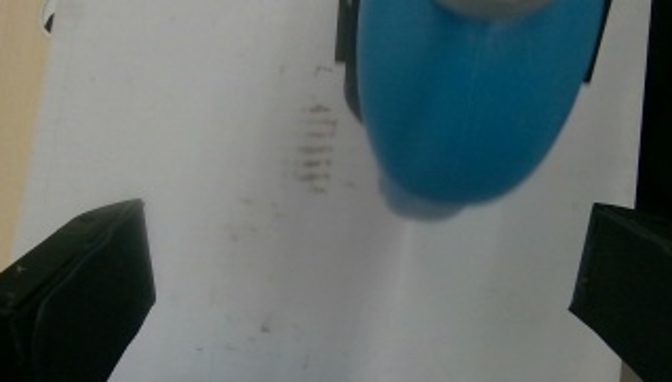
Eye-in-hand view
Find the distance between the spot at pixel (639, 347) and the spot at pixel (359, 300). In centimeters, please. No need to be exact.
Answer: Around 28 cm.
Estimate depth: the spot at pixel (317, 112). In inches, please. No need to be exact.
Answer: Around 15 in.
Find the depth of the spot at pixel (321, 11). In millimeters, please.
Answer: Around 383 mm.
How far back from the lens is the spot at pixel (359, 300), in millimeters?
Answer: Around 347 mm.
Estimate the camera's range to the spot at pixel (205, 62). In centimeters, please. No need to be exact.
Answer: Around 39 cm.
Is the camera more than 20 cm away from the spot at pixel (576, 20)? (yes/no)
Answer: No.
